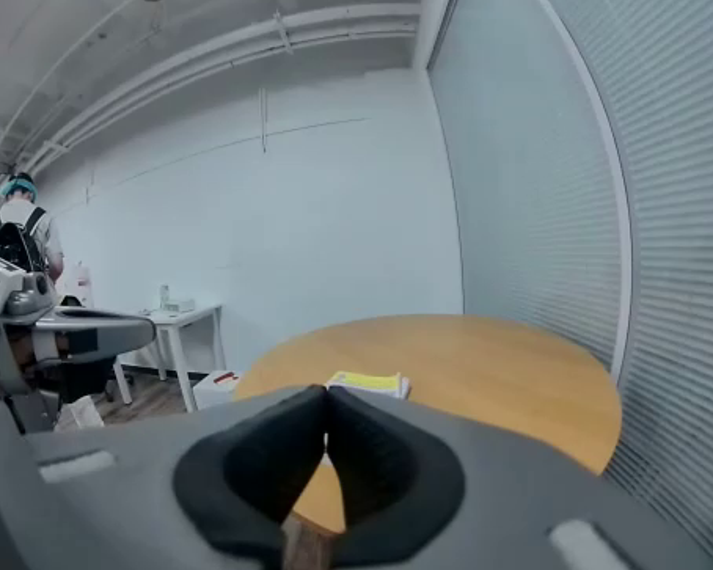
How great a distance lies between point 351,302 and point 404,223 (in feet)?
2.487

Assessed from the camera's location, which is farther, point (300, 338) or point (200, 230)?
point (200, 230)

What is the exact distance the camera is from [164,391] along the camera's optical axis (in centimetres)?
172.9

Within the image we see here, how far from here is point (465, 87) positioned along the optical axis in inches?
40.76

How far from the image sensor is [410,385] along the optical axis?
540 mm

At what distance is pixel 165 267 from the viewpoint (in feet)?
6.108

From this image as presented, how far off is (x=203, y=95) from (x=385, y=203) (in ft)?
7.231

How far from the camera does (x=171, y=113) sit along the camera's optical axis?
1696 millimetres

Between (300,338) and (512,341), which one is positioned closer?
(512,341)

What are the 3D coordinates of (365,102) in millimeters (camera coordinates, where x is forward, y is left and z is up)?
(1726, -112, 1571)

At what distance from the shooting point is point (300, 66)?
65.95 inches

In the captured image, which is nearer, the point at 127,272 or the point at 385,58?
the point at 385,58

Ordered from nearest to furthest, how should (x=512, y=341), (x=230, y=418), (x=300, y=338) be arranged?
(x=230, y=418) < (x=512, y=341) < (x=300, y=338)

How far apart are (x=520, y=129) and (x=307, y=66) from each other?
6.668 ft

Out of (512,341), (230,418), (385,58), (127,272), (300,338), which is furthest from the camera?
(127,272)

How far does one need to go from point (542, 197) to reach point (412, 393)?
842mm

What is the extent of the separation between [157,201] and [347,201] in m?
1.922

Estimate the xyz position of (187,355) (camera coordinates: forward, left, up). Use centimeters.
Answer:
(194.2, 163.5, -72.6)

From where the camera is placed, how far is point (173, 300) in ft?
5.227

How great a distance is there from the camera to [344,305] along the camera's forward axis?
1900 mm

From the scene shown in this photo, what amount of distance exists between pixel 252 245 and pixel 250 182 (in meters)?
0.554

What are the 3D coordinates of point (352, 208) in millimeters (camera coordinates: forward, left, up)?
(1820, 25, 612)

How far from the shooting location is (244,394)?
1.721 feet
